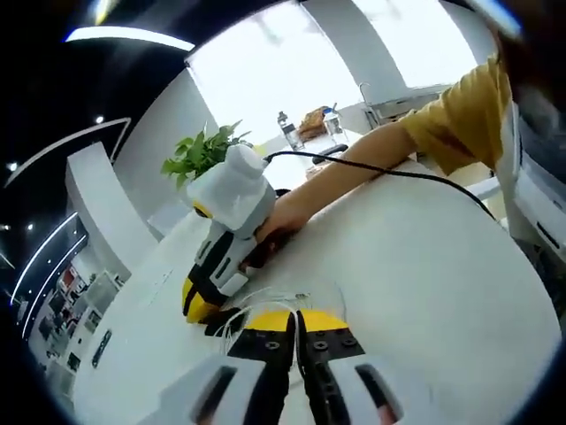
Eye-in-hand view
- If I drew a straight line from the green plant at (x=199, y=152) to the table at (x=424, y=266), how long would it be?
- The green plant at (x=199, y=152) and the table at (x=424, y=266) are 76.0 cm apart.
- I want to know how far the table at (x=424, y=266) is from the camera.
- The distance between the camera and the table at (x=424, y=266) comes out to 12.6 cm.
- How far from the surface at (x=363, y=290) is the surface at (x=340, y=79)?
- The direct distance between the surface at (x=340, y=79) and the surface at (x=363, y=290) works out to 231.0 cm.
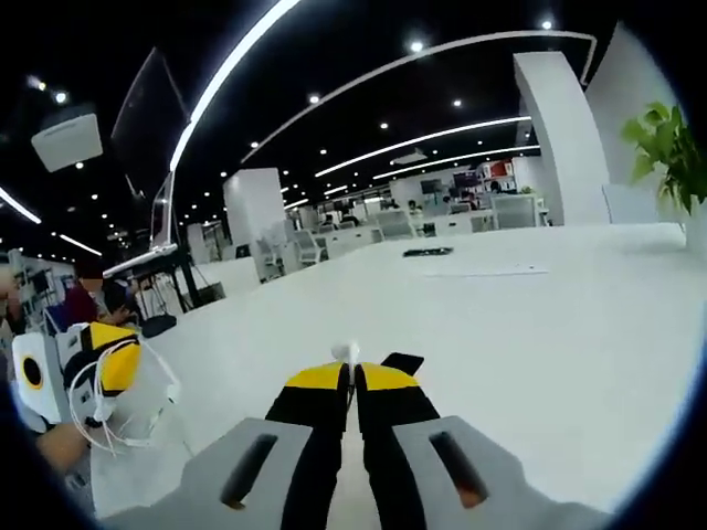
- If I drew a straight line from the surface at (x=212, y=407) to the white earbud at (x=346, y=352), how long would it be?
- The surface at (x=212, y=407) and the white earbud at (x=346, y=352) are 15.6 cm apart.
- I want to know how far the white earbud at (x=346, y=352) is from the camera.
- The distance between the camera and the white earbud at (x=346, y=352) comes out to 12.3 cm.
- How far from the surface at (x=196, y=209) is the surface at (x=404, y=161)?
- The direct distance between the surface at (x=404, y=161) and the surface at (x=196, y=209) works out to 511.3 cm.
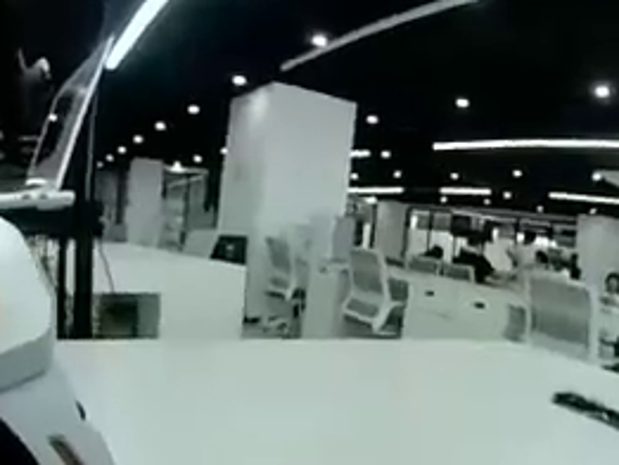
- If I drew a straight line from the surface at (x=328, y=65) to the surface at (x=605, y=245), how long would it be?
- The surface at (x=328, y=65) and the surface at (x=605, y=245) are 346.2 cm apart.
- I want to know how far the surface at (x=418, y=238) is from the camera.
- The distance between the camera and the surface at (x=418, y=238) comes out to 509.8 cm.
- How far from the surface at (x=468, y=214) is the surface at (x=418, y=238)?
- The direct distance between the surface at (x=418, y=238) and the surface at (x=468, y=214) works out to 60.5 cm.
